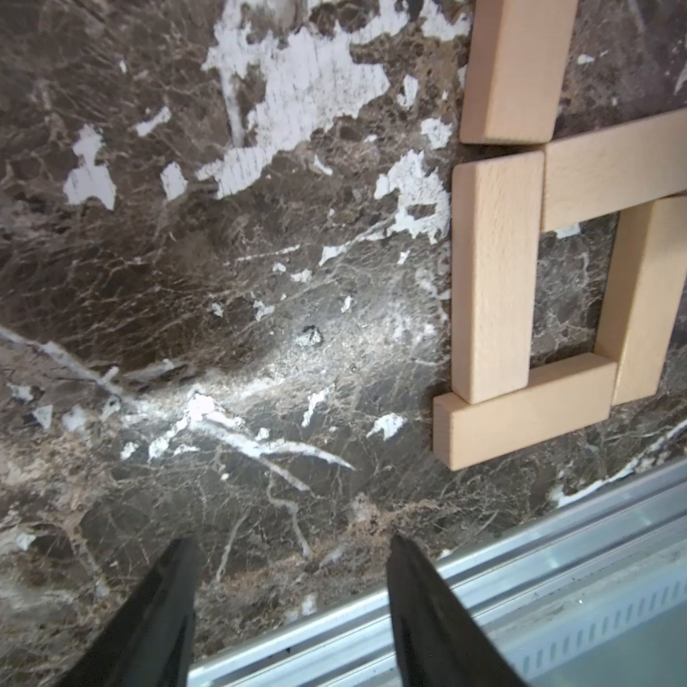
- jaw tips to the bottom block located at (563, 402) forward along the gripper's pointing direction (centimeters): 9
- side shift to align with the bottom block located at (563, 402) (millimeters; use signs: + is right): 126
